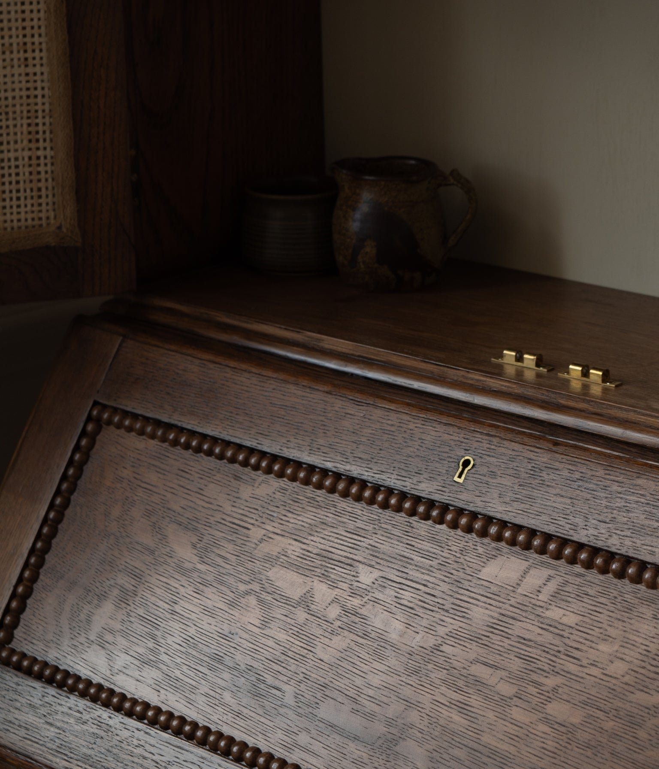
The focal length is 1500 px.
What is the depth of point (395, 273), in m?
1.232
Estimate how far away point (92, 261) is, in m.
1.207
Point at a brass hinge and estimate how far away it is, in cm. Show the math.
Pixel: (590, 375)
Edges: (559, 371), (621, 382)
Size in pixels = √((621 - 559)² + (382 - 371)²) = 63 px
Physical size ≈ 4.4 cm
Depth = focal length × physical size / size in pixels = 1500 × 4.4 / 63 = 104.8 cm
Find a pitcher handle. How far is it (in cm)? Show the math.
Pixel: (470, 201)
Edges: (454, 244), (457, 168)
Size in pixels = √((457 - 454)² + (244 - 168)²) = 76 px
Physical size ≈ 6.3 cm
Depth = focal length × physical size / size in pixels = 1500 × 6.3 / 76 = 124.3 cm
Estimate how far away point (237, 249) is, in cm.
134.8
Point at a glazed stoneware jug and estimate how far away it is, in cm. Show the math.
Pixel: (393, 221)
Edges: (374, 290), (410, 158)
Size in pixels = √((410 - 374)² + (290 - 158)²) = 137 px
Physical size ≈ 11.2 cm
Depth = focal length × physical size / size in pixels = 1500 × 11.2 / 137 = 122.6 cm
